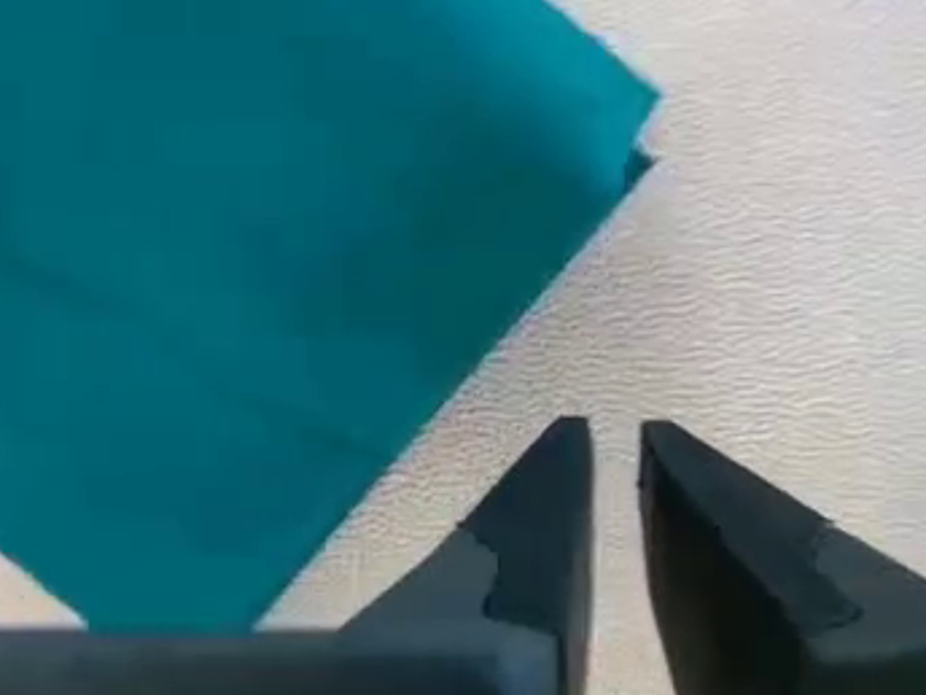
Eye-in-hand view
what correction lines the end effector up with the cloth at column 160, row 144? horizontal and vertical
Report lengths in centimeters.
7 centimetres to the left; 3 centimetres up

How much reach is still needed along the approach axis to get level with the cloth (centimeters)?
3 centimetres

